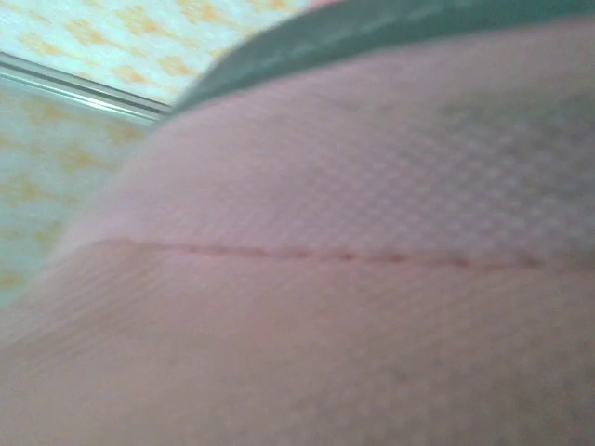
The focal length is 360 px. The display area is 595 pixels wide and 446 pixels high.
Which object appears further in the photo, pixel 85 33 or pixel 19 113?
pixel 19 113

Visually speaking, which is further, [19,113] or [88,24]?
[19,113]

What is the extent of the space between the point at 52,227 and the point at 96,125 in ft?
0.631

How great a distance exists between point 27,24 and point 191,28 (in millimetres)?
236

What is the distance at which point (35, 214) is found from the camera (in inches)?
23.02

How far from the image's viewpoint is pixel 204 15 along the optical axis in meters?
0.453

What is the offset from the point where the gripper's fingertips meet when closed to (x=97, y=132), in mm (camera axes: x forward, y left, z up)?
(551, 365, 192)

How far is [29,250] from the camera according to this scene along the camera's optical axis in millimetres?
574

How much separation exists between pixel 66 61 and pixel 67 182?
7.65 inches

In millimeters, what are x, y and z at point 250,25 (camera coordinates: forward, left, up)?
(462, 65, 249)

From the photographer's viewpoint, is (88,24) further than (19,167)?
No

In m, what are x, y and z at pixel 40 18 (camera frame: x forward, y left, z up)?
(0.485, 0.351, 0.272)

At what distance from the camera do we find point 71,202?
0.612 metres

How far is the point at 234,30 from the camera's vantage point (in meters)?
0.473

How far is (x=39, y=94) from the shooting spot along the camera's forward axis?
607 mm

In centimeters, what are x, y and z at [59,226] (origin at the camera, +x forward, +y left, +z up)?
(59.9, 40.3, -1.0)

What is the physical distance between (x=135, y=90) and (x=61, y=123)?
0.442ft

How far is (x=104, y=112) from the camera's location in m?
0.654

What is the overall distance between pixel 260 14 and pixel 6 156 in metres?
0.468

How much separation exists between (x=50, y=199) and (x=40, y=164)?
59 millimetres

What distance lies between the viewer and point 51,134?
2.000ft

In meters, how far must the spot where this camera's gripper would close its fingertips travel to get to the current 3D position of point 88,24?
0.576

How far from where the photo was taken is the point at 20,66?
580mm
